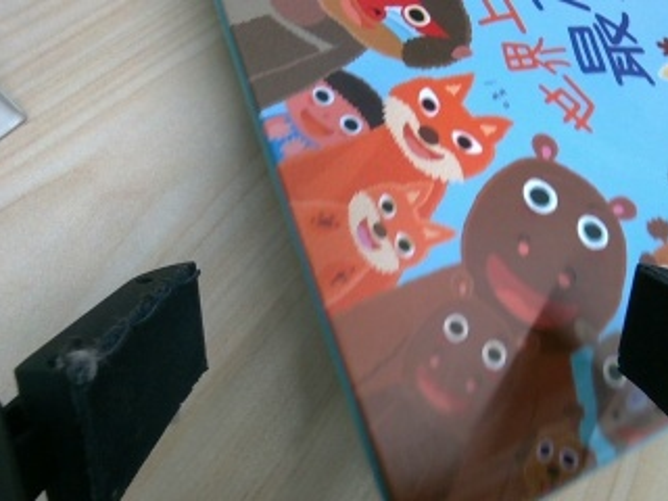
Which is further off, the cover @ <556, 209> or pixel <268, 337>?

Pixel <268, 337>.

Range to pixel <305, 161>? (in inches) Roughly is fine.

~4 in.

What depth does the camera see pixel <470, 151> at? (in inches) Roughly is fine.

~4 in.

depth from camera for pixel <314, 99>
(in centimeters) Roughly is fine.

~10 cm.

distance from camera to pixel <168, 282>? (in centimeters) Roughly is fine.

~7 cm.

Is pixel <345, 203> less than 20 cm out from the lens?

Yep.

